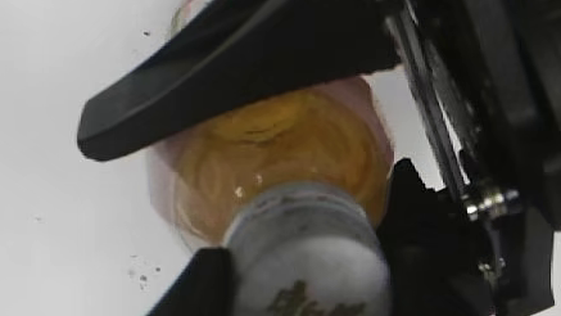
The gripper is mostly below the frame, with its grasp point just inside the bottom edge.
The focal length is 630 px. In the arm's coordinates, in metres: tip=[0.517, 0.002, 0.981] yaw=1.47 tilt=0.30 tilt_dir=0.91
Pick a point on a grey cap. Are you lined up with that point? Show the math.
Grey cap: at (308, 296)
Going straight down, the gripper lands at: (311, 301)
Error right in the picture ~ -0.003 m
Error up in the picture ~ 0.010 m
Picture right, in the arm's axes = (cos(yaw), sin(yaw)) = (cos(1.47), sin(1.47)) = (0.101, 0.995)
Picture up, in the arm's axes = (-sin(yaw), cos(yaw)) = (-0.995, 0.101)
Move = error right * picture right + error up * picture up = -0.003 * (0.101, 0.995) + 0.010 * (-0.995, 0.101) = (-0.010, -0.002) m
Target = tip + move = (0.517, 0.002) + (-0.010, -0.002) = (0.507, 0.000) m
Length of the move = sqrt((-0.010)**2 + (-0.002)**2) = 0.010 m
Lined up (within 0.02 m)? 0.010 < 0.02, so yes
